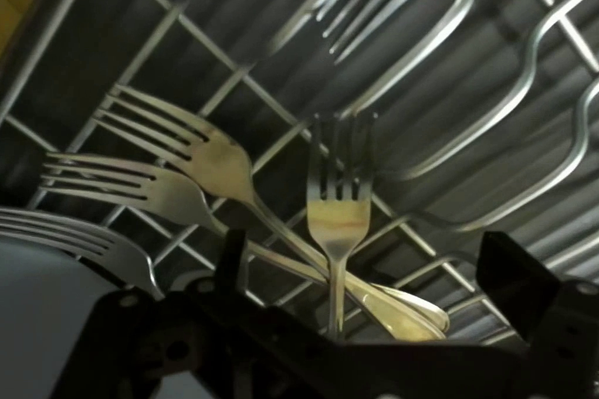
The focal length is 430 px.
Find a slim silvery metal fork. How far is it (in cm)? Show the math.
Pixel: (338, 197)
Endpoints: (308, 227), (368, 229)
Apparent size = sqrt((368 - 308)**2 + (229 - 227)**2) = 60 px
Real size ~ 2.5 cm
Depth = focal length * real size / apparent size = 430 * 2.5 / 60 = 17.9 cm
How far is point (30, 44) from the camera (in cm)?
17.2
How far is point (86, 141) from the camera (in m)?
0.19
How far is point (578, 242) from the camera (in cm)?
19.8
